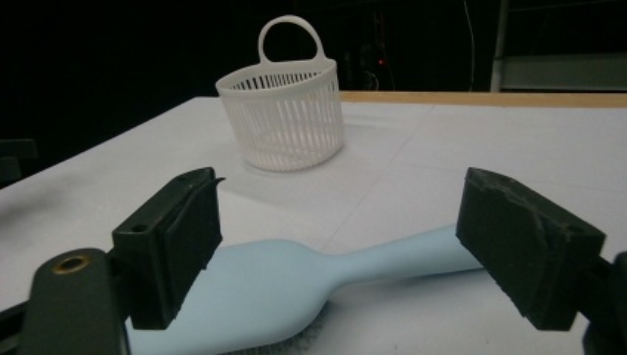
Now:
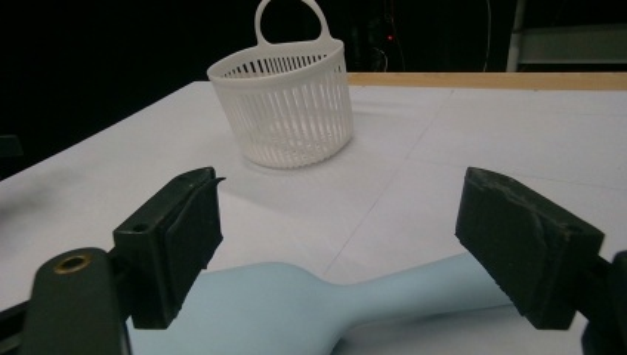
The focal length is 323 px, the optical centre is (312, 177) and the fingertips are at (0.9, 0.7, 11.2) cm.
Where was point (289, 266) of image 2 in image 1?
[289, 242]
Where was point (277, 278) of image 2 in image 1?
[279, 250]
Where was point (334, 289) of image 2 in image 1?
[327, 258]
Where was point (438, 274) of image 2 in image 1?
[416, 244]
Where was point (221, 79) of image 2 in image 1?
[229, 90]
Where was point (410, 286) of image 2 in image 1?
[392, 253]
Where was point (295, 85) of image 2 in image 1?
[293, 98]
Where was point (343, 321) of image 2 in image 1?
[335, 280]
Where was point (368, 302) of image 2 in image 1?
[357, 265]
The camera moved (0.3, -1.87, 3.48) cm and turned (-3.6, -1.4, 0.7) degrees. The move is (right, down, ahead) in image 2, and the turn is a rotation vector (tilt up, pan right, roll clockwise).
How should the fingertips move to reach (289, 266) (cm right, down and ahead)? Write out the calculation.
Match in image 1: (289, 242)
Lens distortion: small
Without the rotation = (289, 242) rotated by (3.6, 1.4, -0.7) degrees = (298, 221)
Parallax in y = 221 - 266 = -45 px
Pixels from centre = 221 - 177 = 44 px
Depth = (focal length × move down - pixels from centre × move ahead) / parallax = (323 × (-1.87) - 44 × 3.48) / (-45) = (-604.01 - 153.12) / (-45) = -757.13 / (-45) = 16.8 cm
Right of the camera = (x - centre x) × depth / focal length = (289 - 312) × 16.8 / 323 = -1.2 cm
Down from the camera = (y - centre y) × depth / focal length = (266 - 177) × 16.8 / 323 = 4.6 cm
From the fingertips = (right, down, depth) - fingertips = (-1.2, 4.6, 16.8) - (0.9, 0.7, 11.2) = (-2.1, 3.9, 5.6) cm
Is that point where the fingertips would close? no
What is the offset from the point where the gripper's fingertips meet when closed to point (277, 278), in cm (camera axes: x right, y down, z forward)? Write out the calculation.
Match in image 1: (279, 250)
Lens distortion: small
Without the rotation = (279, 250) rotated by (3.6, 1.4, -0.7) degrees = (288, 229)
Parallax in y = 229 - 278 = -49 px
Pixels from centre = 229 - 177 = 52 px
Depth = (focal length × move down - pixels from centre × move ahead) / parallax = (323 × (-1.87) - 52 × 3.48) / (-49) = (-604.01 - 180.96) / (-49) = -784.97 / (-49) = 16.0 cm
Right of the camera = (x - centre x) × depth / focal length = (277 - 312) × 16.0 / 323 = -1.7 cm
Down from the camera = (y - centre y) × depth / focal length = (278 - 177) × 16.0 / 323 = 5.0 cm
From the fingertips = (right, down, depth) - fingertips = (-1.7, 5.0, 16.0) - (0.9, 0.7, 11.2) = (-2.6, 4.3, 4.8) cm
Is that point where the fingertips would close? no
